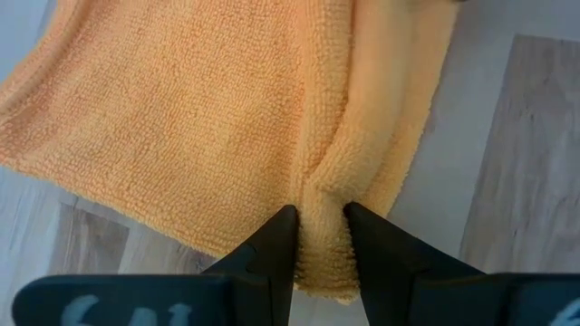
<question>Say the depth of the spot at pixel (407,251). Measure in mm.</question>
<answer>Around 68 mm.</answer>
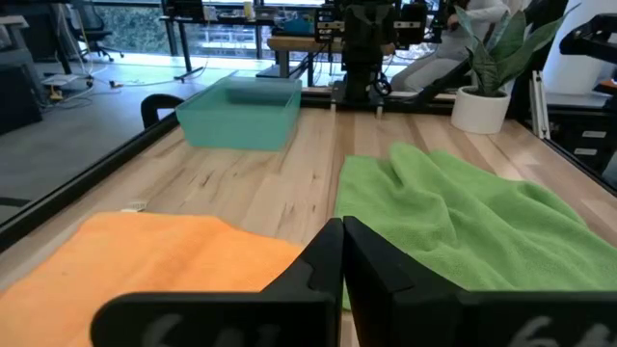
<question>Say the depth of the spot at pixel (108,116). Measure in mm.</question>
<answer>Around 3318 mm.</answer>
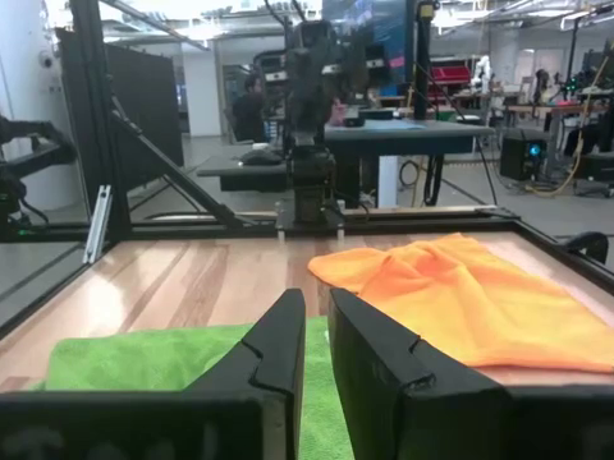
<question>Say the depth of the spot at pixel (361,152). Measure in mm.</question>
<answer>Around 1119 mm.</answer>
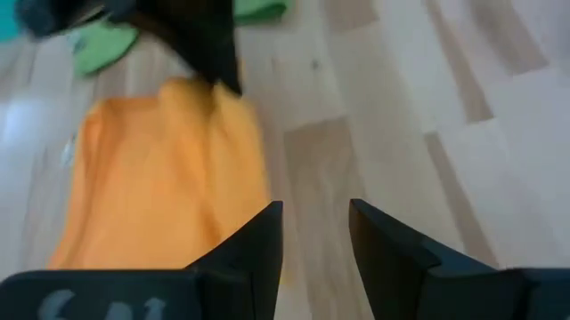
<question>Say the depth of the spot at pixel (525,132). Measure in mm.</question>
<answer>Around 172 mm.</answer>
